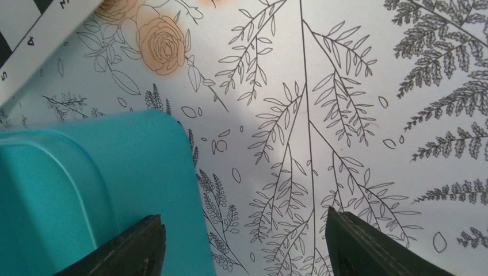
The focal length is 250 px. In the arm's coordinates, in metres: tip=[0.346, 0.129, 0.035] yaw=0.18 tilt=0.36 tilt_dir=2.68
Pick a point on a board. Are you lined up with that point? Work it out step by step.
Board: at (38, 21)
Going straight down, the gripper lands at: (267, 197)
Offset right in the picture ≈ -0.133 m
Offset up in the picture ≈ 0.091 m
Picture right, in the arm's axes = (cos(yaw), sin(yaw)) = (cos(0.18), sin(0.18)) = (0.984, 0.179)
Picture up, in the arm's axes = (-sin(yaw), cos(yaw)) = (-0.179, 0.984)
Move = offset right × picture right + offset up × picture up = -0.133 × (0.984, 0.179) + 0.091 × (-0.179, 0.984) = (-0.147, 0.066) m
Goal = tip + move = (0.346, 0.129) + (-0.147, 0.066) = (0.199, 0.195) m
Distance to move = √((-0.147)² + 0.066²) = 0.161 m
Lined up (within 0.02 m)? 0.161 ≥ 0.02, so no
